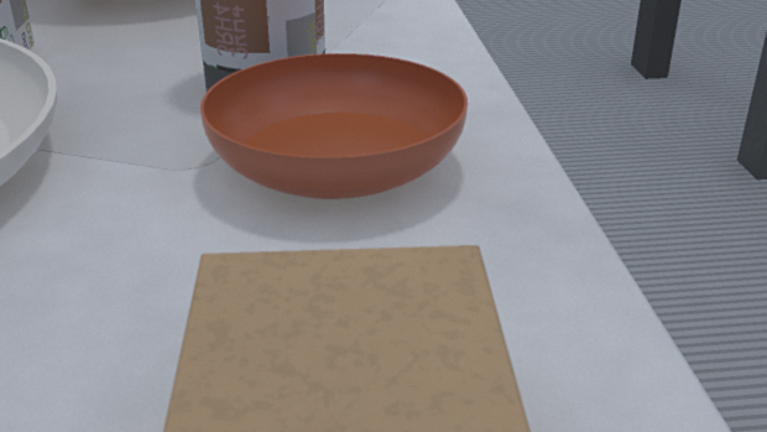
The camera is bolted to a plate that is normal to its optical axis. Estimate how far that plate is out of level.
60 deg.
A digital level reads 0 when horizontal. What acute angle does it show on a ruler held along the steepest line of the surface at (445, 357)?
0 deg.
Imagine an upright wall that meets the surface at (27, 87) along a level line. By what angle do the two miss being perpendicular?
48 deg.
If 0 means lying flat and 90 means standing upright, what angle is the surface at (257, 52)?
90 deg.
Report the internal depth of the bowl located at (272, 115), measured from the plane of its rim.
1.8 cm.
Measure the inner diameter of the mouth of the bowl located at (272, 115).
8.3 cm.
